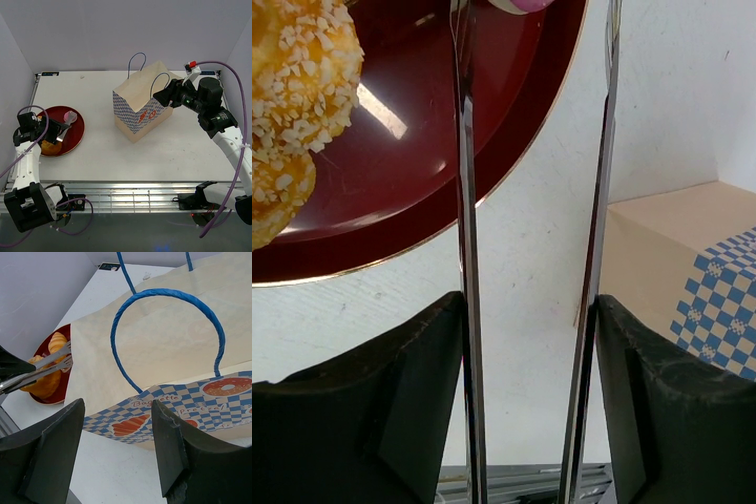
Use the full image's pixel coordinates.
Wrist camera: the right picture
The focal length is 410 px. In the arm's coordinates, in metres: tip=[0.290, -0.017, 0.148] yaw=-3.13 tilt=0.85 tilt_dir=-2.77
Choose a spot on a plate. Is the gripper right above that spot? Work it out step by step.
Plate: at (405, 158)
Where the gripper would land: (361, 191)
Error right in the image ≈ 0.029 m
Error up in the image ≈ 0.011 m
Image right, in the arm's axes = (cos(yaw), sin(yaw)) = (cos(-3.13), sin(-3.13)) = (-1.000, -0.012)
Image up, in the arm's axes = (-sin(yaw), cos(yaw)) = (0.012, -1.000)
Move = error right × image right + error up × image up = 0.029 × (-1.000, -0.012) + 0.011 × (0.012, -1.000) = (-0.029, -0.011) m
New position = tip + move = (0.290, -0.017) + (-0.029, -0.011) = (0.261, -0.028) m
Length of the move = √((-0.029)² + (-0.011)²) = 0.031 m
Lined up (within 0.02 m)? 0.031 ≥ 0.02, so no
